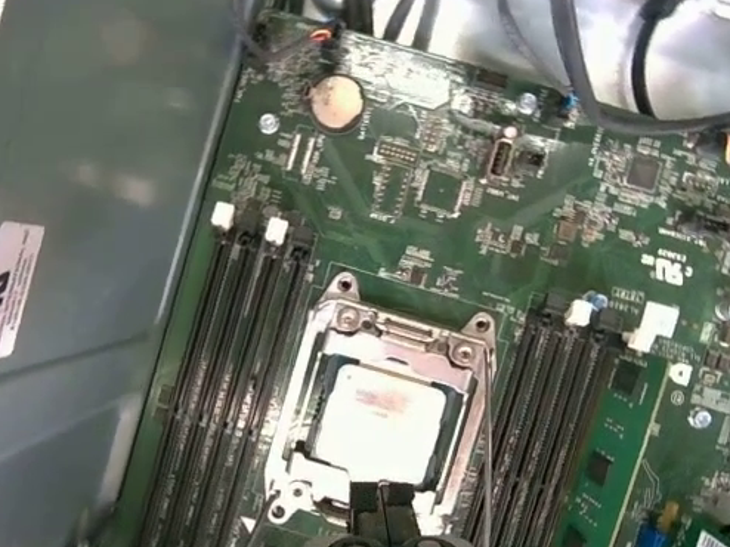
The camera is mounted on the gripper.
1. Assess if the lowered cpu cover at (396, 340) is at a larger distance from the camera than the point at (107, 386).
yes
